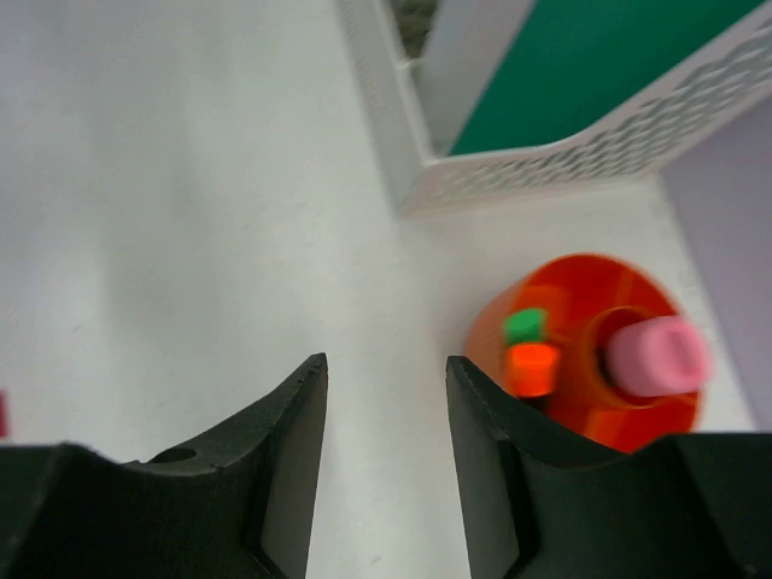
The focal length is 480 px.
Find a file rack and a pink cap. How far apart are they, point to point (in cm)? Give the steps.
File rack: pixel (542, 169), depth: about 38.5 cm
Pink cap: pixel (658, 355), depth: about 24.4 cm
Gap in the image plane: about 13.4 cm
Depth gap = 38.5 - 24.4 = 14.1 cm
Total distance = sqrt(gap in the image plane^2 + depth gap^2) = sqrt(13.4^2 + 14.1^2) = 19.5 cm
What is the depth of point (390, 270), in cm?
37.6
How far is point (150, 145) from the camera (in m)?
0.36
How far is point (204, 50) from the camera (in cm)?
39.0
